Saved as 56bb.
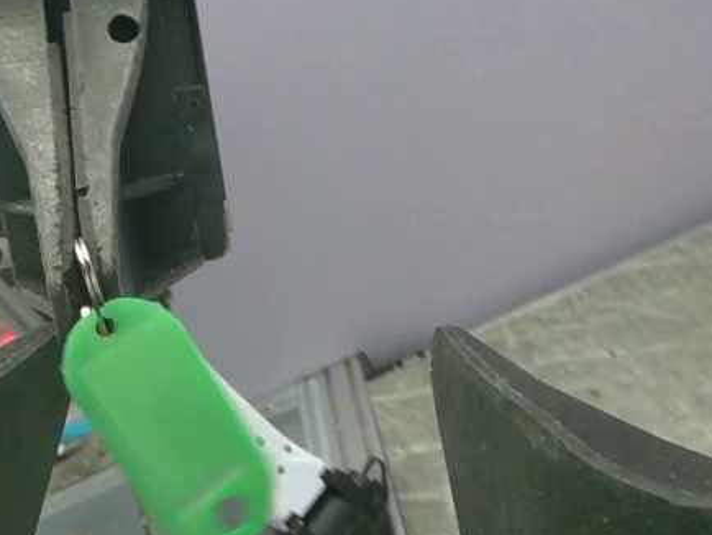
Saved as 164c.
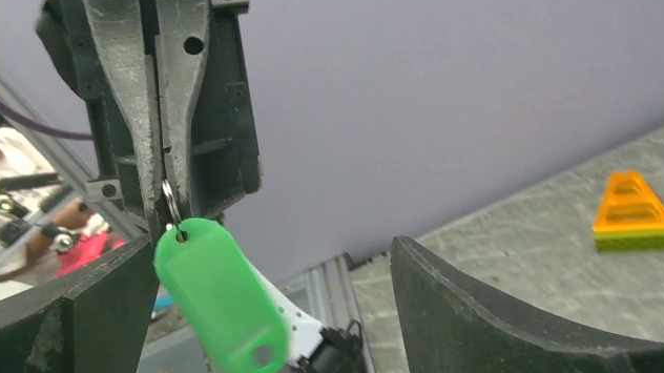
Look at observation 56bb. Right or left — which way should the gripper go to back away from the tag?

right

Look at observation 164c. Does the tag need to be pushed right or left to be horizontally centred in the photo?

right

